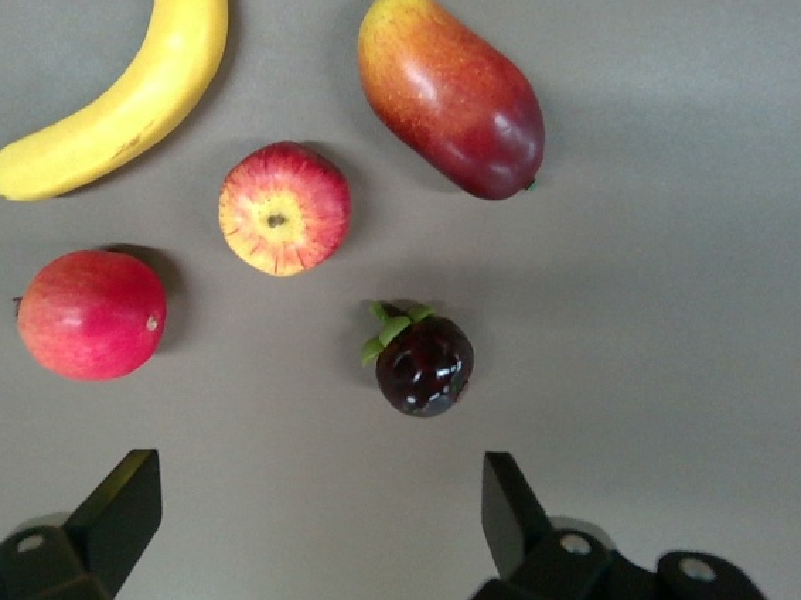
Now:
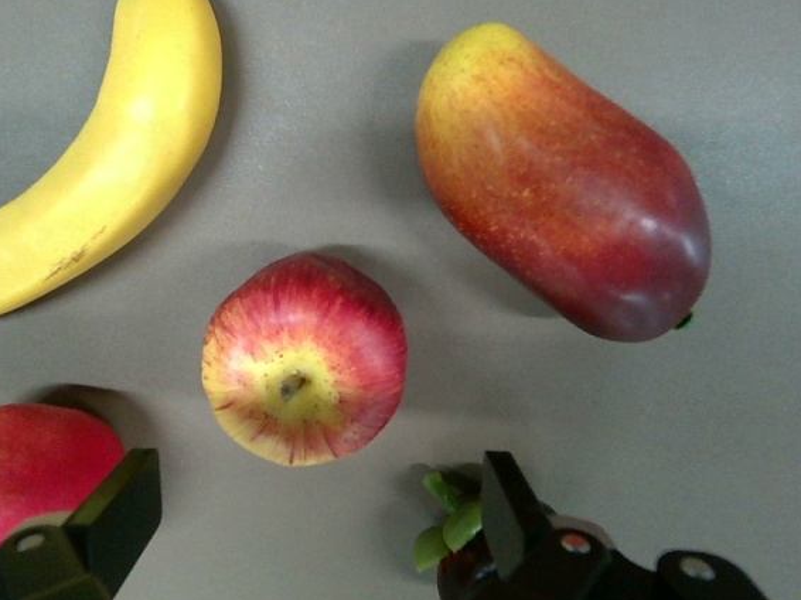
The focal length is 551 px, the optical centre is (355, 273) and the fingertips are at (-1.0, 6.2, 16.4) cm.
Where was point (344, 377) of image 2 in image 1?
[308, 211]
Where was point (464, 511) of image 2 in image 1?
[393, 320]
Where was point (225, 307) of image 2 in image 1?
[233, 170]
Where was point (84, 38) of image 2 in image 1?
out of view
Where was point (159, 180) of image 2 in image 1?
[188, 89]
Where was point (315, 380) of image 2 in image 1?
[290, 216]
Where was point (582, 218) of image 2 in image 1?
[454, 111]
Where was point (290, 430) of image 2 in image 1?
[275, 247]
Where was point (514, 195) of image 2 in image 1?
[413, 97]
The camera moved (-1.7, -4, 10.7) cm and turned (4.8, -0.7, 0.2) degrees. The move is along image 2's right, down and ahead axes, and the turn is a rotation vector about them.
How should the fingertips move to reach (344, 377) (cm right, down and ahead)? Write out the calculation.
Match in image 1: (308, 211)
Lens distortion: small
With the camera's turn undone = (308, 211) rotated by (-4.8, 0.7, -0.2) degrees = (315, 258)
Parallax in y = 258 - 377 = -119 px
Pixels from centre = 258 - 273 = -15 px
Depth = (focal length · move down - pixels from centre · move ahead) / parallax = (551 · (-4) - (-15) · 10.7) / (-119) = (-2204 - (-160.5)) / (-119) = -2043.5 / (-119) = 17.2 cm
Right of the camera = (x - centre x) · depth / focal length = (344 - 355) · 17.2 / 551 = -0.3 cm
Down from the camera = (y - centre y) · depth / focal length = (377 - 273) · 17.2 / 551 = 3.2 cm
Offset = (right, down, depth) - fingertips = (-0.3, 3.2, 17.2) - (-1.0, 6.2, 16.4) = (0.7, -3.0, 0.8) cm
Between the fingers? no
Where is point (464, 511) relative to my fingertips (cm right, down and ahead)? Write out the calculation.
Match in image 1: (393, 320)
Lens distortion: small
With the camera's turn undone = (393, 320) rotated by (-4.8, 0.7, -0.2) degrees = (400, 367)
Parallax in y = 367 - 511 = -144 px
Pixels from centre = 367 - 273 = 94 px
Depth = (focal length · move down - pixels from centre · move ahead) / parallax = (551 · (-4) - 94 · 10.7) / (-144) = (-2204 - 1005.8) / (-144) = -3209.8 / (-144) = 22.3 cm
Right of the camera = (x - centre x) · depth / focal length = (464 - 355) · 22.3 / 551 = 4.4 cm
Down from the camera = (y - centre y) · depth / focal length = (511 - 273) · 22.3 / 551 = 9.6 cm
Offset = (right, down, depth) - fingertips = (4.4, 9.6, 22.3) - (-1.0, 6.2, 16.4) = (5.4, 3.4, 5.9) cm
Between the fingers? no
